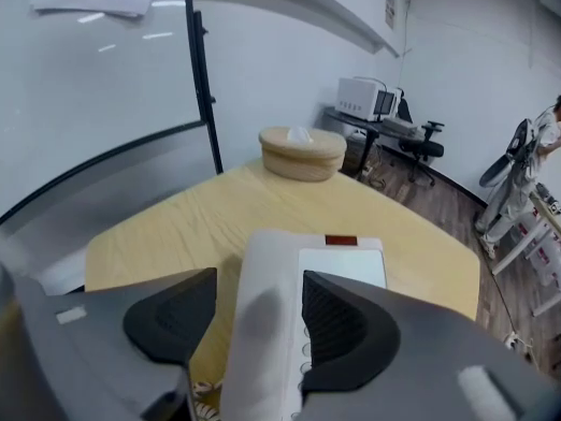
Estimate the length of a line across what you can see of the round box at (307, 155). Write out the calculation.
Real size ≈ 18.6 cm
Edges: (261, 151), (342, 158)
Size in pixels = √((342 − 261)² + (158 − 151)²) = 81 px
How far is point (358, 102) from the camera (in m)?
0.89
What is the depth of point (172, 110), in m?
0.39
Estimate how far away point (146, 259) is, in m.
0.24
